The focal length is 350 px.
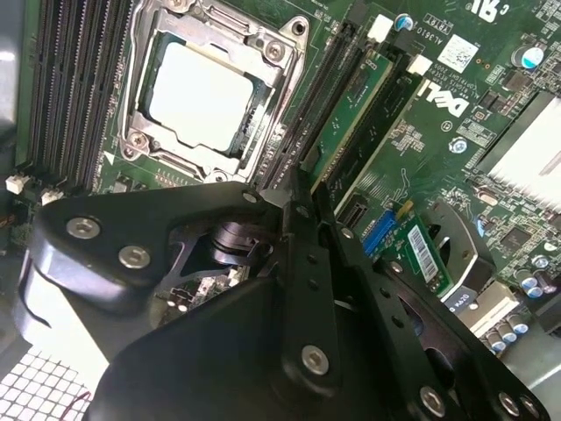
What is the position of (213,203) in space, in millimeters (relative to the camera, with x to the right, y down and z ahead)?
(-20, -1, 104)

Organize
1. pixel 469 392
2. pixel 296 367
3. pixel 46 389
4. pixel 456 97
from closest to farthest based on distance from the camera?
pixel 296 367 → pixel 469 392 → pixel 456 97 → pixel 46 389

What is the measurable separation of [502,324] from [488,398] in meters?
0.165

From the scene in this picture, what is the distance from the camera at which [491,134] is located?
16.4cm

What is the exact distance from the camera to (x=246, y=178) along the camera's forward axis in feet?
0.612

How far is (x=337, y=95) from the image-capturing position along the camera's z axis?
161 millimetres

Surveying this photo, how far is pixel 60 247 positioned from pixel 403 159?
154 mm

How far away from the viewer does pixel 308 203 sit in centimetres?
13.5

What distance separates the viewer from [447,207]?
149 mm

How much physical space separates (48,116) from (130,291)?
16.1 centimetres

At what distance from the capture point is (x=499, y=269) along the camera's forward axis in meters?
0.200

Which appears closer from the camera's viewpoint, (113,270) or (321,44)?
(113,270)

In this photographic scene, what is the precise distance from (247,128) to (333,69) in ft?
0.159

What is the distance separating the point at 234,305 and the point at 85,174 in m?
0.159

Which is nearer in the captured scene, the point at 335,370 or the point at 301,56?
the point at 335,370

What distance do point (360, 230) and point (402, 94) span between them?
8.2 cm

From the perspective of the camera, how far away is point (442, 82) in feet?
0.511

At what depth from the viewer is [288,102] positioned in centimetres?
16.5

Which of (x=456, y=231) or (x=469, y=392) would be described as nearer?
(x=469, y=392)

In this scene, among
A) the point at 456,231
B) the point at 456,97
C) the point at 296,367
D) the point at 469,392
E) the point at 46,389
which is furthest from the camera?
the point at 46,389

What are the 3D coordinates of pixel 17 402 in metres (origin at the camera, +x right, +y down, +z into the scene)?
(-0.277, 0.206, 0.365)

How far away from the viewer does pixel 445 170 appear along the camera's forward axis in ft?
0.574

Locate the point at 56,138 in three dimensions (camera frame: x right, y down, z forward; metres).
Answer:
(-0.121, -0.038, 0.186)
